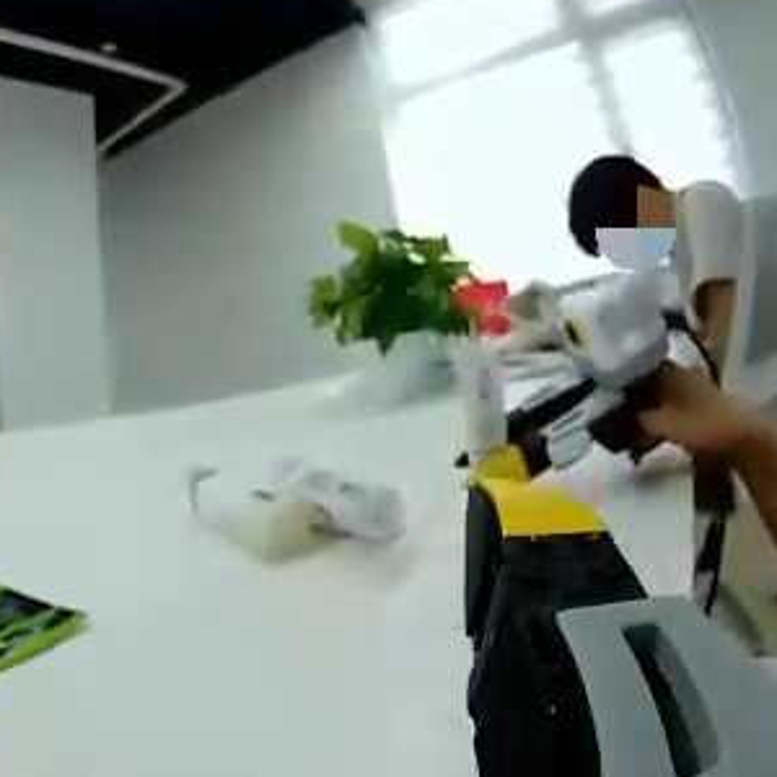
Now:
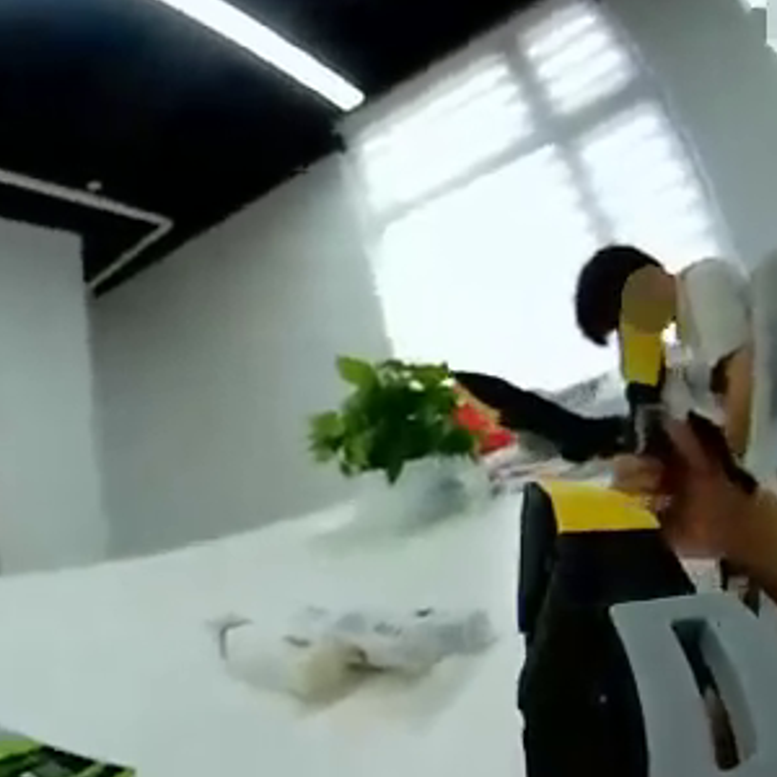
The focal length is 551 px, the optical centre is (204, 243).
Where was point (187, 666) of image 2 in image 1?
[161, 518]
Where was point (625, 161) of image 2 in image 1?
[649, 72]
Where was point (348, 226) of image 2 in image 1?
[363, 101]
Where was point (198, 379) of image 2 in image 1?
[205, 243]
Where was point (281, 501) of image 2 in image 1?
[280, 370]
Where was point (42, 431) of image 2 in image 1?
[49, 292]
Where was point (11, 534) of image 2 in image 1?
[15, 390]
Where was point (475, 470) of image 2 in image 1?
[468, 348]
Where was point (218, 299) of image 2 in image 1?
[229, 164]
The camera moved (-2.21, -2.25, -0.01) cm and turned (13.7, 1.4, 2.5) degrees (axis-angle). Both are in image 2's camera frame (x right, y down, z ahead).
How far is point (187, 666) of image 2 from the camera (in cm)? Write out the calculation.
Same point in image 1: (161, 518)
Lens distortion: too large to triangulate
Depth: about 38.4 cm
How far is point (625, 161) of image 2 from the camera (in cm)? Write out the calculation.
Same point in image 1: (649, 72)
Lens distortion: too large to triangulate
Depth: about 189.9 cm
